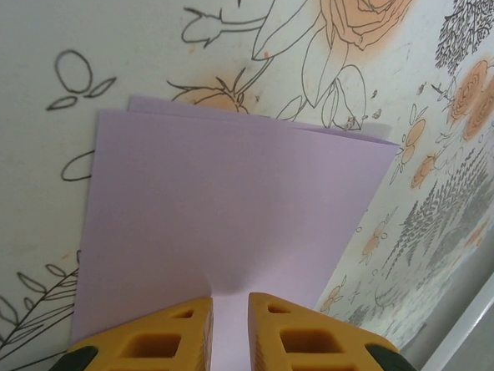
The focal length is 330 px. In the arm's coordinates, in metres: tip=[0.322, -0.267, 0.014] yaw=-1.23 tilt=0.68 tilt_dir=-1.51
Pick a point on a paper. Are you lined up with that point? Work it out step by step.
Paper: at (229, 209)
Where the gripper would land if it went straight down: (220, 300)
Gap right in the image: about 0.003 m
Gap up in the image: about 0.034 m
Image right, in the arm's axes = (cos(yaw), sin(yaw)) = (cos(-1.23), sin(-1.23)) = (0.334, -0.942)
Image up, in the arm's axes = (-sin(yaw), cos(yaw)) = (0.942, 0.334)
Move = gap right * image right + gap up * image up = 0.003 * (0.334, -0.942) + 0.034 * (0.942, 0.334) = (0.033, 0.009) m
Target = tip + move = (0.322, -0.267) + (0.033, 0.009) = (0.355, -0.258) m
Length of the move = sqrt(0.033^2 + 0.009^2) = 0.034 m
Lined up (within 0.02 m)? 0.034 >= 0.02, so no
